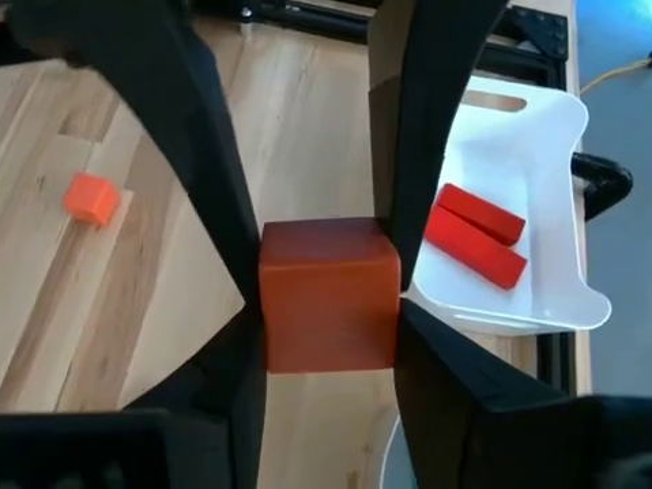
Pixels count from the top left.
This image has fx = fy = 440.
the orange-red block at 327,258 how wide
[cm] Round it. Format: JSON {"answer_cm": 3}
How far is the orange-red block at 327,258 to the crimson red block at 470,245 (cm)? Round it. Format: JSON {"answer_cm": 33}
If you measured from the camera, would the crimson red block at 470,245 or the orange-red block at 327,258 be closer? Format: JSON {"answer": "orange-red block"}
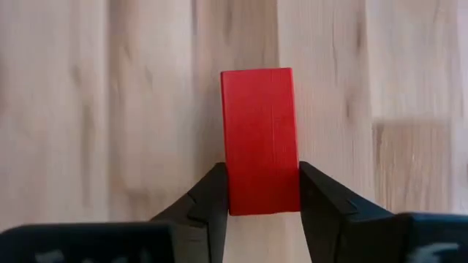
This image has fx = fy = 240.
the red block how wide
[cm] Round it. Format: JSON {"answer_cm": 3}
